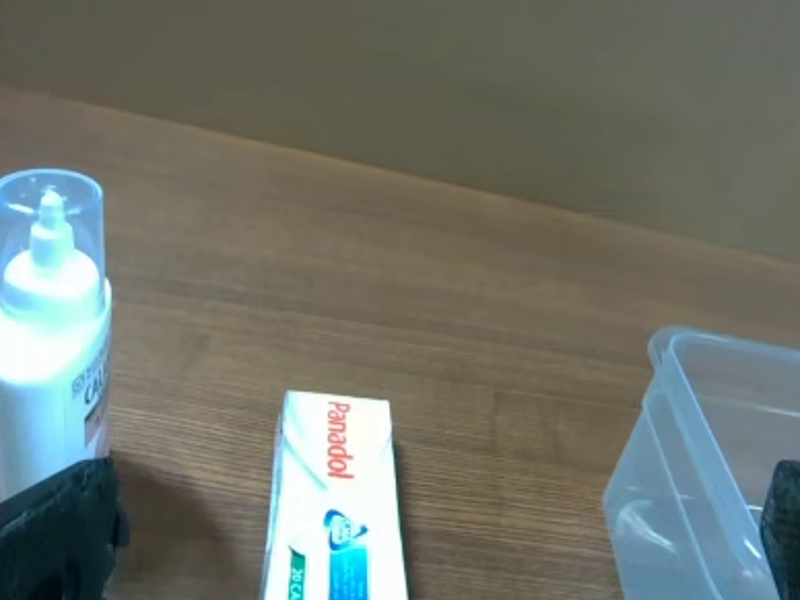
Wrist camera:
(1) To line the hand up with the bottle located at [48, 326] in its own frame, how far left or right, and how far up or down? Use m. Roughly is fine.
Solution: left by 0.12; down by 0.03
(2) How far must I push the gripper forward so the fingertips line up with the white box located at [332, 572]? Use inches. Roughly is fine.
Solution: 4
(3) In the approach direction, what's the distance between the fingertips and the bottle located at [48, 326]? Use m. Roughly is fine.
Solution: 0.10
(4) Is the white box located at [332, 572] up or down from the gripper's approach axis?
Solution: down
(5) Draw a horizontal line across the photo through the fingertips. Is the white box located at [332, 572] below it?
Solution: yes
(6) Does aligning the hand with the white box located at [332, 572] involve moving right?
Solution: no
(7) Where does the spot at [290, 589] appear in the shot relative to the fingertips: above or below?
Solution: below
